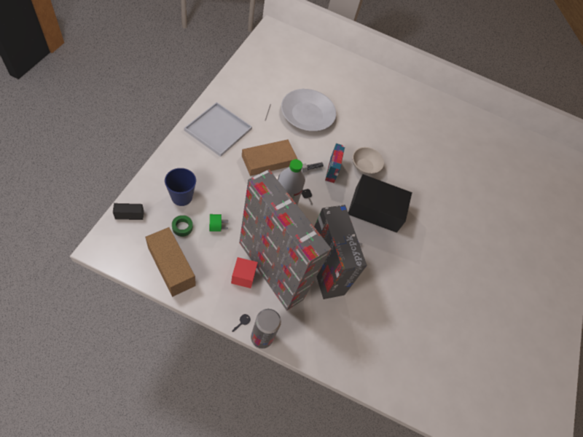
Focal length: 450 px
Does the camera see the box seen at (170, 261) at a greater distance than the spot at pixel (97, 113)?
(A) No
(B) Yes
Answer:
(A)
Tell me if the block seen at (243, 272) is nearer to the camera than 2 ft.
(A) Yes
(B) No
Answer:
(B)
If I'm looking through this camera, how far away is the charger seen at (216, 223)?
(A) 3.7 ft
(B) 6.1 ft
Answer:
(A)
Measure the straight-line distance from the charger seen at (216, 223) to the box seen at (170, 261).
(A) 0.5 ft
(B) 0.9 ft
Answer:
(A)
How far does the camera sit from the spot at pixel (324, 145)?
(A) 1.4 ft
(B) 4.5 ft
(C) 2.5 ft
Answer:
(B)
